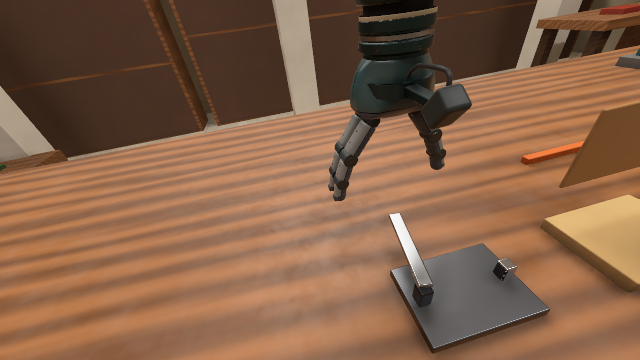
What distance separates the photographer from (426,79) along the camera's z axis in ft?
0.64

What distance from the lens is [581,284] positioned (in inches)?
10.63

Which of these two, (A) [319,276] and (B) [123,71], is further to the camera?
(B) [123,71]

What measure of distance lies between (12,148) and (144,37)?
145.9cm

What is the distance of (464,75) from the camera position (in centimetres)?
337.2

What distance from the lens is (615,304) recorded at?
0.25 m

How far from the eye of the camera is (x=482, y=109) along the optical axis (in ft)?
2.20

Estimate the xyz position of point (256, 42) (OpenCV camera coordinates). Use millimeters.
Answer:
(-695, -1504, 2652)

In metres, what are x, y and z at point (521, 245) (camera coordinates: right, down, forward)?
(0.264, 0.086, 0.318)

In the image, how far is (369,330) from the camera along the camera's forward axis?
0.26 metres

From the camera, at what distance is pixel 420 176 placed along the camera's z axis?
462mm

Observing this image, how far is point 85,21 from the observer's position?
2211 millimetres

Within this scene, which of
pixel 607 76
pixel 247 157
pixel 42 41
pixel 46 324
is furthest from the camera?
pixel 42 41

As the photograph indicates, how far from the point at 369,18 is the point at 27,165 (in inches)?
116.11

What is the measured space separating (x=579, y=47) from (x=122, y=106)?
6340 mm

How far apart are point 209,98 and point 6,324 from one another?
9.585ft

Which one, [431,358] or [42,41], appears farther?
[42,41]

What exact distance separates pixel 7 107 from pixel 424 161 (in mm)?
3236

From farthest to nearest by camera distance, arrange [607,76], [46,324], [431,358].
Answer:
[607,76], [46,324], [431,358]

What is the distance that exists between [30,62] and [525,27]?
5.58 m

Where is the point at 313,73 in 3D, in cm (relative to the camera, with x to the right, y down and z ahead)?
(-6.3, -103.0, 234.4)

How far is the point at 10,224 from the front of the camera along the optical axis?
1.635ft
